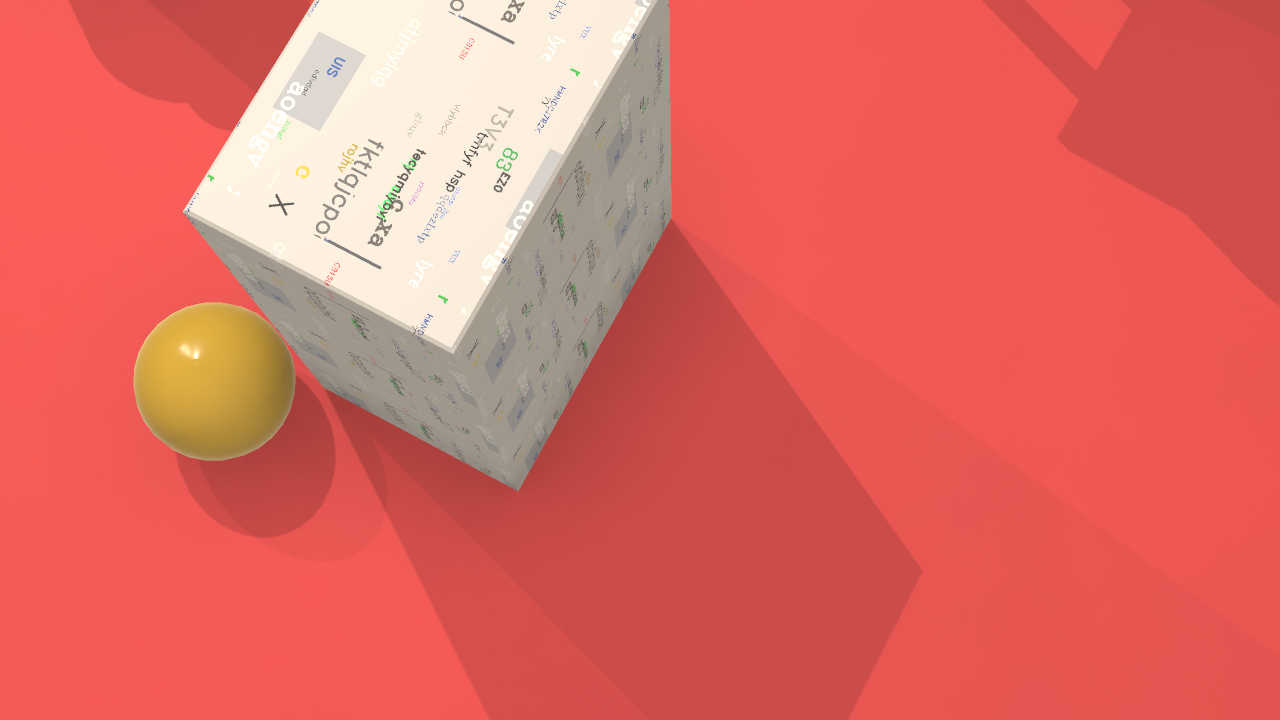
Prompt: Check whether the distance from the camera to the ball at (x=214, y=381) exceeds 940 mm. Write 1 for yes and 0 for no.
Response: 0

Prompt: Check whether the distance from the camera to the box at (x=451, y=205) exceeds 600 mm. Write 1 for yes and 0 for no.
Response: 0

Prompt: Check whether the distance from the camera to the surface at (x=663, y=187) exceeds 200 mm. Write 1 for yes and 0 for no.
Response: 1

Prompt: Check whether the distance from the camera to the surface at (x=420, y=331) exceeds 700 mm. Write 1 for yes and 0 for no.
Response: 0

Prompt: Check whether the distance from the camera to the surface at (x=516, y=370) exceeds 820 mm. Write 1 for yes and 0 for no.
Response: 0

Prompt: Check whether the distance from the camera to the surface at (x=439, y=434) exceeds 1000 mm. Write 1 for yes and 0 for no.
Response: 0

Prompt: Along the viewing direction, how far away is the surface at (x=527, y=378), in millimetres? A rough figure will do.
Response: 457

